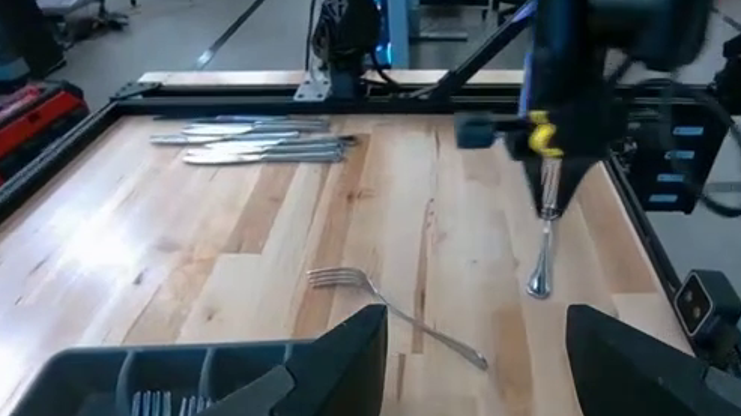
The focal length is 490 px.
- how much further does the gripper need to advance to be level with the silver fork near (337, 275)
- 0.349 metres ahead.
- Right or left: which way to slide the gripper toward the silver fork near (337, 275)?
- Left!
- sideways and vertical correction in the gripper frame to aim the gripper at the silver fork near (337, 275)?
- The gripper should go 0.107 metres left and 0.141 metres down.
